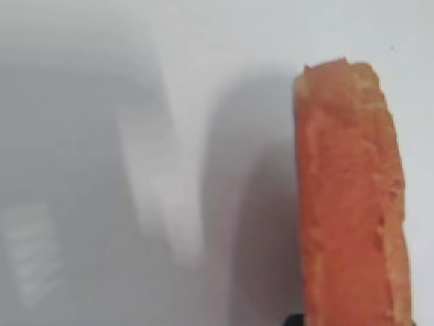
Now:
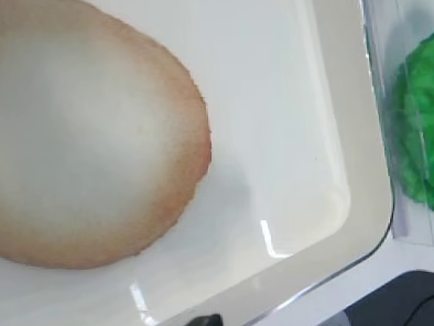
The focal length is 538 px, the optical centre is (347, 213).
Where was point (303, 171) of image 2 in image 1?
out of view
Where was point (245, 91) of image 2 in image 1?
hidden
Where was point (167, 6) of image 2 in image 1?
hidden
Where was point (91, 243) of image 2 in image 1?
out of view
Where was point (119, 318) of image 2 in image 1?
out of view
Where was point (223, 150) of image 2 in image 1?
hidden
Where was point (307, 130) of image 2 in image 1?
out of view
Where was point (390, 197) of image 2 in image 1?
out of view
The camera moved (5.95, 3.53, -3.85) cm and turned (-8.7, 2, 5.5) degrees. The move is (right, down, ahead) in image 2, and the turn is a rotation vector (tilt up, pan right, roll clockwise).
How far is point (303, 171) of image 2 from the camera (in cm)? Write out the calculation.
Match in image 1: out of view, so can't triangulate
Depth ≈ 27.5 cm
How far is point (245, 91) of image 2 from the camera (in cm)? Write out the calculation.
Match in image 1: hidden, so can't triangulate
Depth ≈ 24.7 cm
